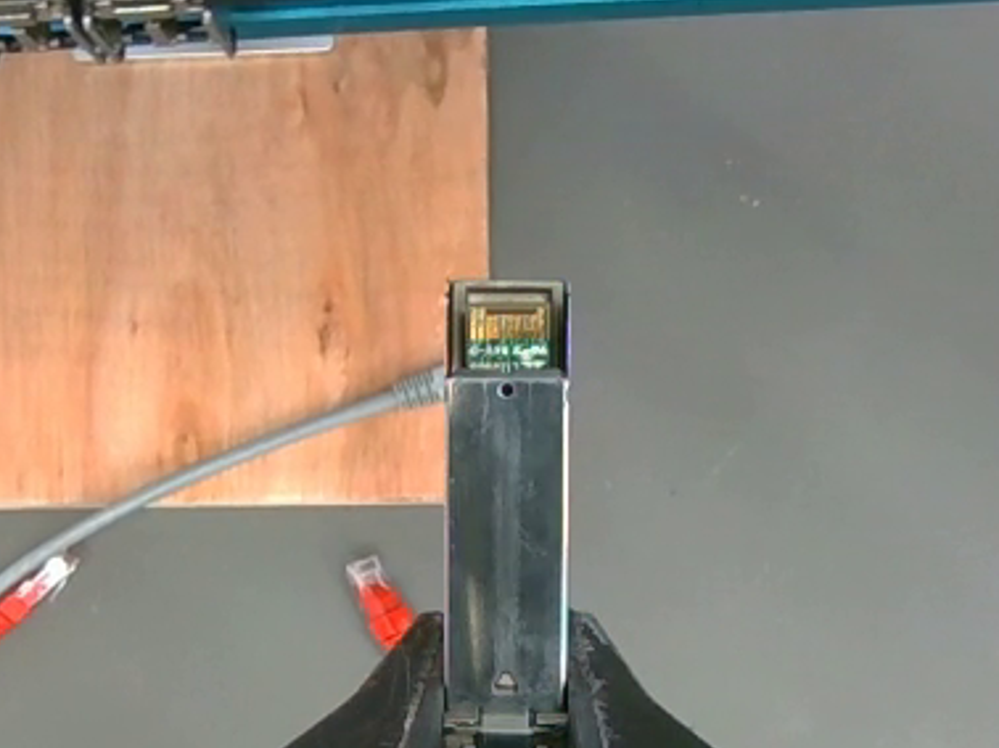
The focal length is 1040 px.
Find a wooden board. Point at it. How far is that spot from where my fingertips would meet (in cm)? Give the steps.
Where the fingertips would meet: pixel (506, 637), depth ≈ 14.9 cm
Wooden board: pixel (165, 257), depth ≈ 38.2 cm
Ahead = object depth - fingertip depth = 38.2 - 14.9 = 23.3 cm
Right of the fingertips ≈ -12.5 cm
Down from the fingertips ≈ -11.0 cm
Distance = √(ahead² + right² + down²) = √(23.3² + (-12.5)² + (-11.0)²) = 28.6 cm
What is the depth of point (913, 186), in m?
0.39
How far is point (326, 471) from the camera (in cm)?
37.1
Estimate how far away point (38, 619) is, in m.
0.38
